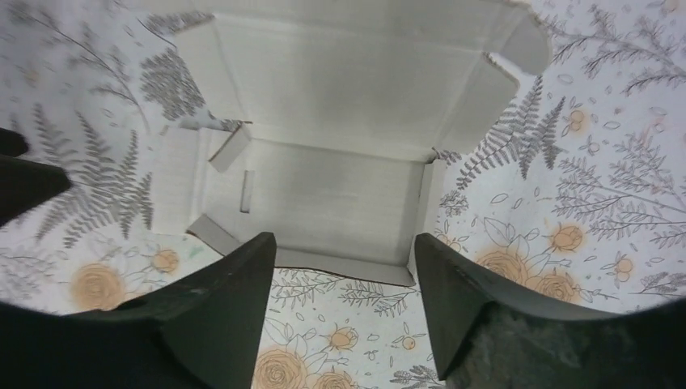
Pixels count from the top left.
How far must I translate sideways so my jaws align with the paper box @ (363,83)? A rough figure will do.
Right by 0.01 metres.

How far does the arm still need to advance before the fingertips are even with the paper box? A rough figure will do.
0.07 metres.

